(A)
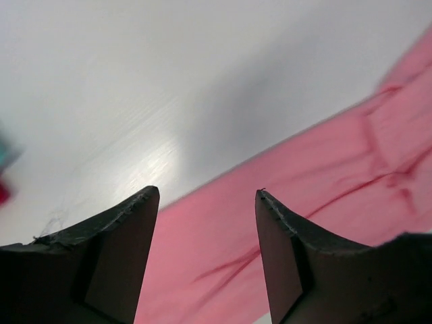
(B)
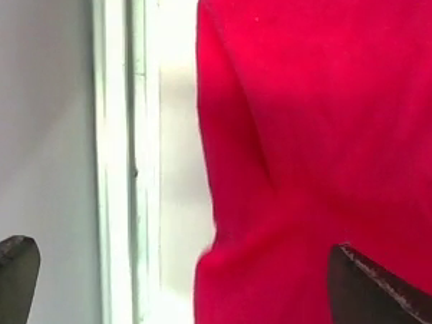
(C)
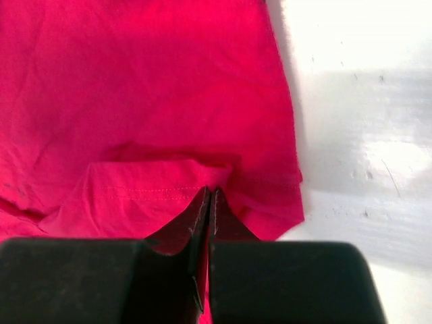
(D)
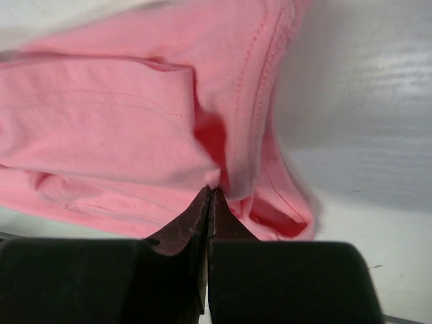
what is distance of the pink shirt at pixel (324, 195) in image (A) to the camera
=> around 0.338 m
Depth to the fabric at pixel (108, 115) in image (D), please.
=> around 0.151 m
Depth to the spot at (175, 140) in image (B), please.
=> around 0.221 m
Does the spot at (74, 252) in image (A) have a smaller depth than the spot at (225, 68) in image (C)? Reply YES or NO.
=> YES
